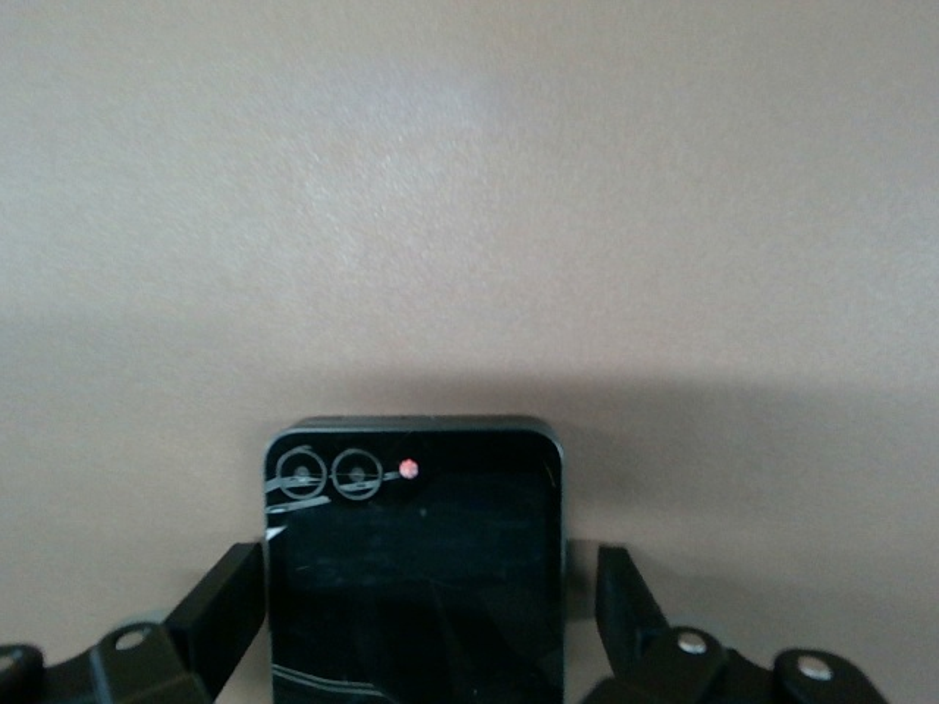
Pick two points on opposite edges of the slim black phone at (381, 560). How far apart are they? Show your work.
True size ≈ 7.1 cm
Opposite edges: (266, 560), (562, 560)
Size in pixels = 562 - 266 = 296 px
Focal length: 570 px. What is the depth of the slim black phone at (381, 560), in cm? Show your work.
Depth = focal length × true size / size in pixels = 570 × 7.1 / 296 = 13.7 cm
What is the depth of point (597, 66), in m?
0.141
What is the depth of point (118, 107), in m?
0.147
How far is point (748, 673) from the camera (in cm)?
10.3
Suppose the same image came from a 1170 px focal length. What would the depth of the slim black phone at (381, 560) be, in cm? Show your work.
Depth = focal length × true size / size in pixels = 1170 × 7.1 / 296 = 28.1 cm
